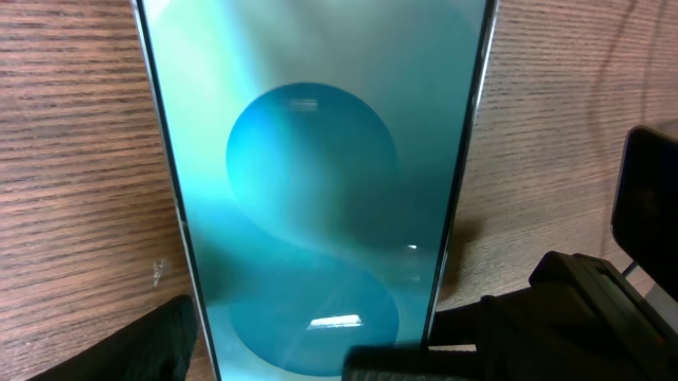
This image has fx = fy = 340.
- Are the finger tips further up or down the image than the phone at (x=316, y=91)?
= down
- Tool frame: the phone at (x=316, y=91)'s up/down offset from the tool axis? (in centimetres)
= up 6
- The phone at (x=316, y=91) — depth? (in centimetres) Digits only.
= 7
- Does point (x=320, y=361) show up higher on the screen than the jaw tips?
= no
